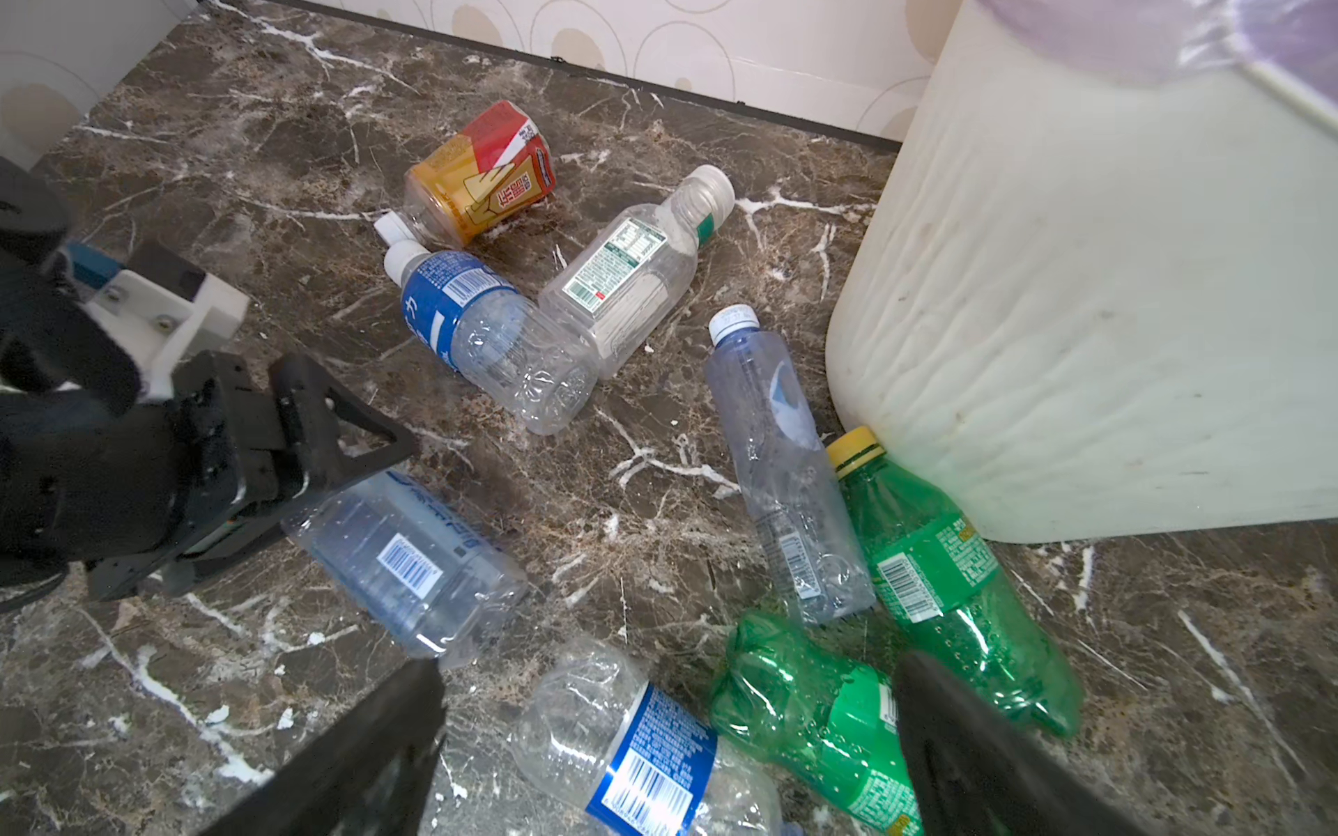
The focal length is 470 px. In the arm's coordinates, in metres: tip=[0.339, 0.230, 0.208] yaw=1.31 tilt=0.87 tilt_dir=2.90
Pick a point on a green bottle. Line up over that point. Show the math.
Green bottle: at (941, 584)
Spot straight below the gripper: (671, 647)
Gap right in the picture ~ 0.133 m
Gap up in the picture ~ 0.027 m
Picture right, in the arm's axes = (cos(yaw), sin(yaw)) = (cos(1.31), sin(1.31)) = (0.258, 0.966)
Picture up, in the arm's axes = (-sin(yaw), cos(yaw)) = (-0.966, 0.258)
Move = gap right * picture right + gap up * picture up = 0.133 * (0.258, 0.966) + 0.027 * (-0.966, 0.258) = (0.008, 0.135) m
New position = tip + move = (0.339, 0.230) + (0.008, 0.135) = (0.347, 0.365) m
Length of the move = sqrt(0.008**2 + 0.135**2) = 0.135 m
Already lined up (within 0.02 m)? 0.135 >= 0.02, so no
